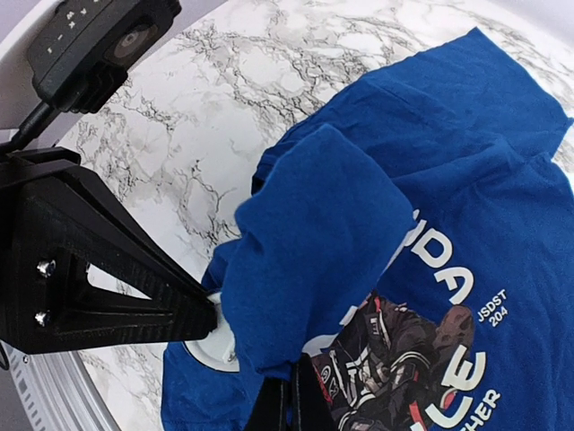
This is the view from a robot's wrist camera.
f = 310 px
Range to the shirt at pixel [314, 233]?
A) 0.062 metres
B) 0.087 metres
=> B)
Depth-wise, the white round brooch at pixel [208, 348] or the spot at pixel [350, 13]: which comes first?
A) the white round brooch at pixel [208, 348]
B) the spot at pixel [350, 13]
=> A)
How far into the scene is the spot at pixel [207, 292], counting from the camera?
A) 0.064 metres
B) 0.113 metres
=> B)
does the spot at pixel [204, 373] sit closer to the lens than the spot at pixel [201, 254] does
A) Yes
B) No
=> A)
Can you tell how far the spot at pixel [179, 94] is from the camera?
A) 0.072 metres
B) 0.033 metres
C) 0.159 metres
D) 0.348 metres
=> D)
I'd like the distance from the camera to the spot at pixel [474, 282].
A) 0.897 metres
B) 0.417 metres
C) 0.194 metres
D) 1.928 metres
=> C)
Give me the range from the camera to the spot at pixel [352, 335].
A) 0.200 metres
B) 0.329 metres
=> A)
